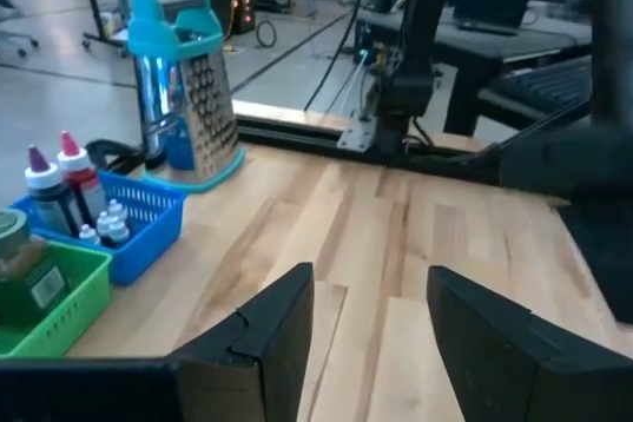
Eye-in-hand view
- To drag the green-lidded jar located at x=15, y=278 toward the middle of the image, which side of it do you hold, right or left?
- right
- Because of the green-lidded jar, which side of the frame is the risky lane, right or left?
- left
